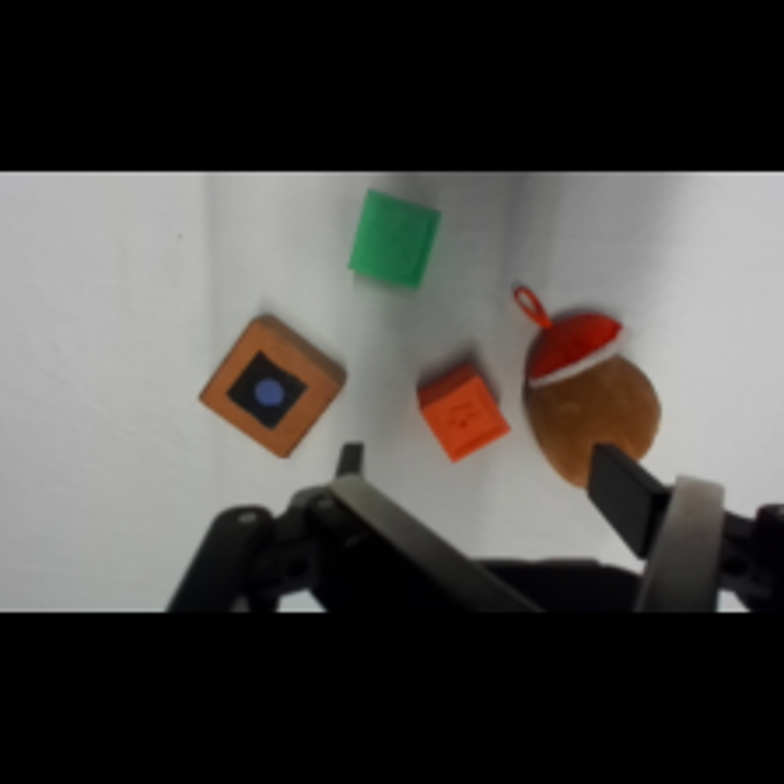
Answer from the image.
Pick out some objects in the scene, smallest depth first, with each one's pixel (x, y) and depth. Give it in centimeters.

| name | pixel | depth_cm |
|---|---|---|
| green cube | [393, 239] | 31.2 |
| orange cube | [463, 414] | 35.0 |
| brown wooden block | [274, 383] | 35.3 |

